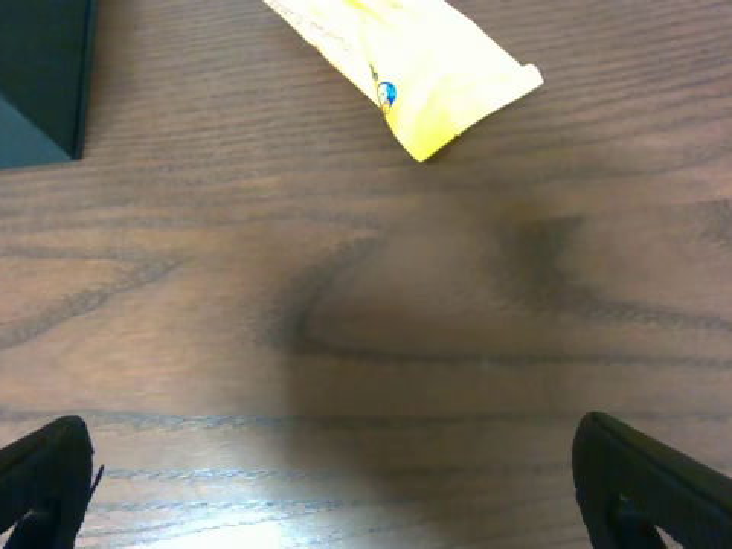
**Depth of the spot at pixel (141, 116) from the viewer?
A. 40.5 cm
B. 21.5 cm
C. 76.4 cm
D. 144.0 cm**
B.

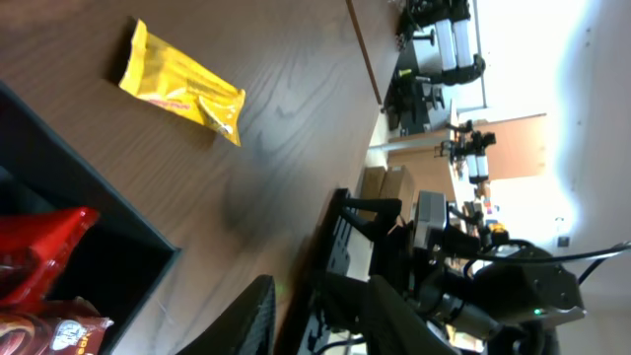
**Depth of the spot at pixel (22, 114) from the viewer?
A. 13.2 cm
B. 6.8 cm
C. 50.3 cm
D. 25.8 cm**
A.

